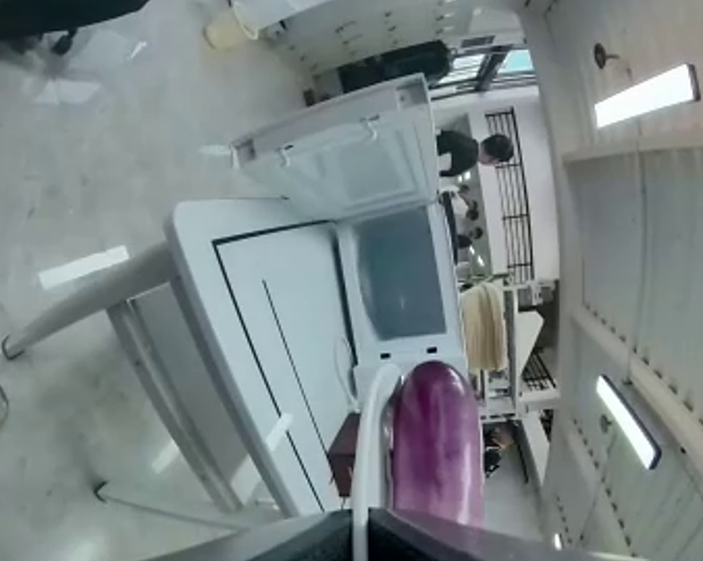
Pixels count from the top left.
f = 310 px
The point at [587, 503] and the point at [98, 530] differ in depth, and the closer of them is the point at [98, 530].
The difference in camera distance, the point at [493, 518] minus the point at [188, 491], is 2.79 m.
Measured from the camera, the point at [521, 547] is 0.05 m away.
